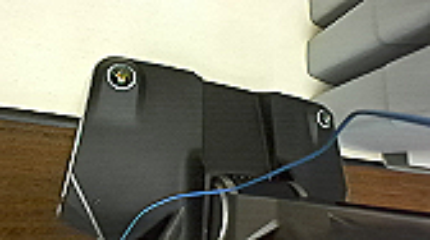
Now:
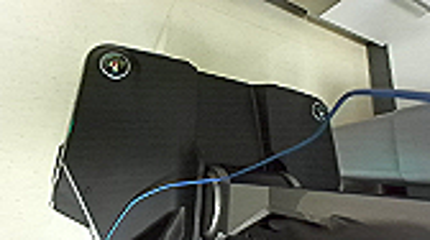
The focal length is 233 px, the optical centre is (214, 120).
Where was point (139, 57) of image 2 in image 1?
[144, 67]
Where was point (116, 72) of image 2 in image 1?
[122, 83]
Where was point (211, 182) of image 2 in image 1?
[218, 193]
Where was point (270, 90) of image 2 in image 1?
[274, 98]
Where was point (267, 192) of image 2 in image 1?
[275, 205]
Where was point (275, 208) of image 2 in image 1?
[286, 220]
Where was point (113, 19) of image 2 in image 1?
[117, 28]
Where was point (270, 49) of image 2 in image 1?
[271, 55]
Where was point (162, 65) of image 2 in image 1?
[168, 75]
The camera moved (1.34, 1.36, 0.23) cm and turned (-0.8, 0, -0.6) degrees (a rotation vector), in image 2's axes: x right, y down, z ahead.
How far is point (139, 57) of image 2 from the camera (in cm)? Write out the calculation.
In image 1: (144, 67)
Lens distortion: small
With the camera's turn undone = (144, 67) rotated by (0.8, 0, 0.6) degrees = (144, 63)
Shift in y = 63 - 57 = 6 px, too small to triangulate
Depth by eye: about 46.9 cm
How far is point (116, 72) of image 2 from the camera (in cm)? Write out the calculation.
In image 1: (122, 83)
Lens distortion: small
With the camera's turn undone = (122, 83) rotated by (0.8, 0, 0.6) degrees = (122, 79)
Shift in y = 79 - 72 = 7 px, too small to triangulate
Depth by eye: about 43.8 cm
